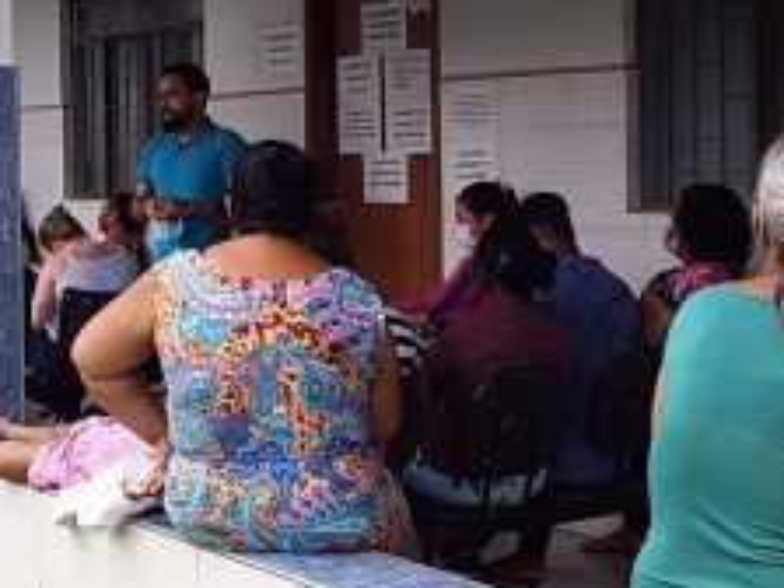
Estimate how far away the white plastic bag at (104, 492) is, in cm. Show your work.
Opposite edges: (53, 521), (154, 468)
Actual span: about 27.2 cm
Span in pixels = sqrt((154 - 53)^2 + (521 - 468)^2) = 114 px
Focal length: about 1770 px
Distance = focal length * actual span / span in pixels = 1770 * 27.2 / 114 = 422.3 cm
